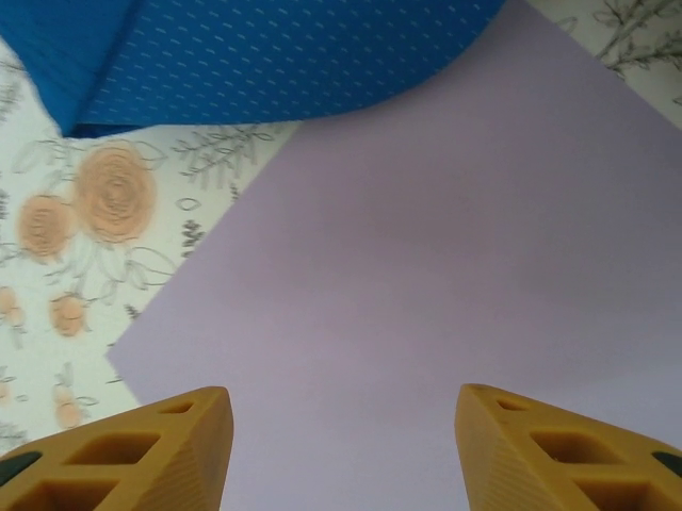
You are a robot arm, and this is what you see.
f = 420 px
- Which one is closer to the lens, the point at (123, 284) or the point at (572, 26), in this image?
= point at (572, 26)
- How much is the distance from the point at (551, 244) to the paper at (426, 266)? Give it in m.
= 0.036
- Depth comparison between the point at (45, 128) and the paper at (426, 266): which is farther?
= point at (45, 128)
